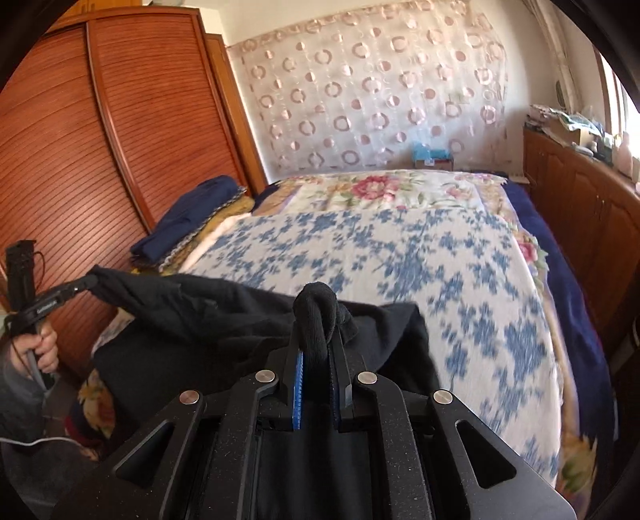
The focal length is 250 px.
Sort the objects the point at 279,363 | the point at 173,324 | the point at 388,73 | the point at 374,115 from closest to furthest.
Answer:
the point at 279,363 → the point at 173,324 → the point at 388,73 → the point at 374,115

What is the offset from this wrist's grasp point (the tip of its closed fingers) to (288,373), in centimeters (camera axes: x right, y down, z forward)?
(-1.0, 0.2, -4.9)

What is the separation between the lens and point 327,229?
427 mm

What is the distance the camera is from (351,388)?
7.3 centimetres

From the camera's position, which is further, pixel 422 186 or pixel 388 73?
pixel 388 73

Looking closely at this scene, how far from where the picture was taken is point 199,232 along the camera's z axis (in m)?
0.46

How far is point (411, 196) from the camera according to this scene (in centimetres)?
103.1

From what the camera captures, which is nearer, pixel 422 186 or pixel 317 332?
pixel 317 332

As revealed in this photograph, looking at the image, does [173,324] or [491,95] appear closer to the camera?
[173,324]

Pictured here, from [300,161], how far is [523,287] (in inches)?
89.13

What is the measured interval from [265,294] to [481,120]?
2067mm

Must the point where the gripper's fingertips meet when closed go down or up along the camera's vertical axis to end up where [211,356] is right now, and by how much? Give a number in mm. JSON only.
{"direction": "down", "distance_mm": 47}

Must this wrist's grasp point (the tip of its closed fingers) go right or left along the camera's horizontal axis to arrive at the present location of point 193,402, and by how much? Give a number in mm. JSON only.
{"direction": "left", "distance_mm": 38}

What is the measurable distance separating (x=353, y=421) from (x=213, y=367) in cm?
16.8

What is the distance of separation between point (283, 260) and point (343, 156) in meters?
1.92

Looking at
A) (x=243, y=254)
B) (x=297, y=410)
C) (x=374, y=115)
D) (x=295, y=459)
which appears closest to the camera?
(x=297, y=410)

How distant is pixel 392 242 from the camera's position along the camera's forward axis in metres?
0.35

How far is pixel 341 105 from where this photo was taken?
171.5cm

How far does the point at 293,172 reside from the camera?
7.525ft

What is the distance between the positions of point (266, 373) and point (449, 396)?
6.3 centimetres

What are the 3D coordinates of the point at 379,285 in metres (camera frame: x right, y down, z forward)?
(0.076, 0.025, 0.286)

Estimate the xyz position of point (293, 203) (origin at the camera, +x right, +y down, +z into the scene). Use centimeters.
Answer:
(-11.0, -30.9, 121.3)

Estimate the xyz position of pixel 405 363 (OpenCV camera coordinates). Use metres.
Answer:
(0.071, 0.077, 0.172)

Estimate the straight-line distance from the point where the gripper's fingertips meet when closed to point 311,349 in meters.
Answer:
0.03

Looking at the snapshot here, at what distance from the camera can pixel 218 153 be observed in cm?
117.4

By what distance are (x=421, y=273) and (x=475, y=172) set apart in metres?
1.87

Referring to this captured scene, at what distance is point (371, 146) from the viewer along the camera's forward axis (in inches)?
73.96
